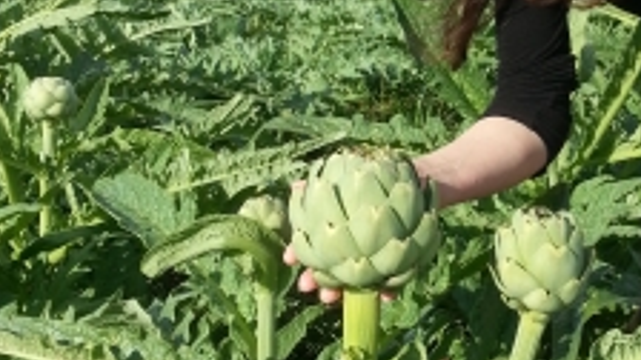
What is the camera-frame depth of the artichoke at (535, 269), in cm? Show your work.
Edge pixels: (540, 209), (540, 315)
Real span parallel to the image plane ~ 9.3 cm
Apparent span = 315 - 209 = 106 px
Focal length ~ 1340 px
Distance from the camera = focal length * real span / apparent span = 1340 * 9.3 / 106 = 117.6 cm
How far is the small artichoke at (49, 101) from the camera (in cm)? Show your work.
Edge pixels: (21, 99), (77, 99)
Real span parallel to the image plane ~ 8.7 cm
Apparent span = 77 - 21 = 56 px
Distance from the camera = focal length * real span / apparent span = 1340 * 8.7 / 56 = 208.2 cm
